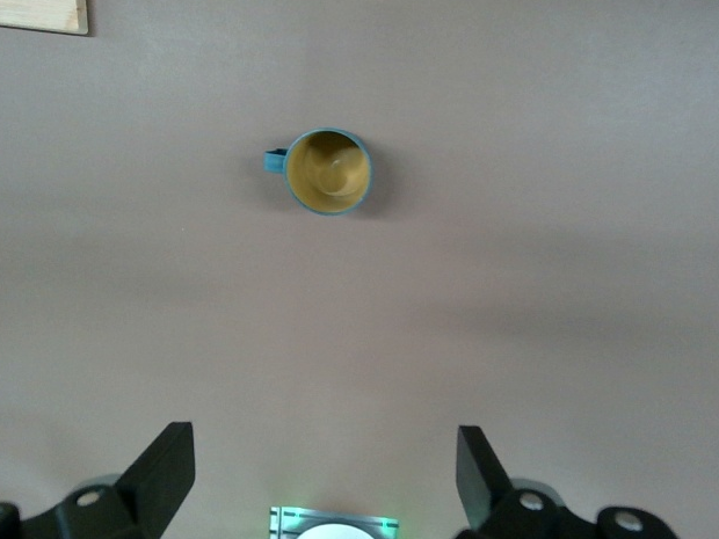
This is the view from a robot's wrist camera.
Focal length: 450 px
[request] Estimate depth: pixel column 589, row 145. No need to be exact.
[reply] 19 inches
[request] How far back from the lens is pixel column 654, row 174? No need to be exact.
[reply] 20 inches
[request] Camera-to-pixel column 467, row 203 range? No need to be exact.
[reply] 20 inches
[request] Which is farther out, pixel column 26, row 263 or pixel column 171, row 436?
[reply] pixel column 26, row 263
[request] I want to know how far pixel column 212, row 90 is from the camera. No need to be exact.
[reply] 19 inches
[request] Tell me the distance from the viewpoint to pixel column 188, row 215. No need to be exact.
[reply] 21 inches
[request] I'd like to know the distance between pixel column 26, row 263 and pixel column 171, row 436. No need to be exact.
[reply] 22 inches
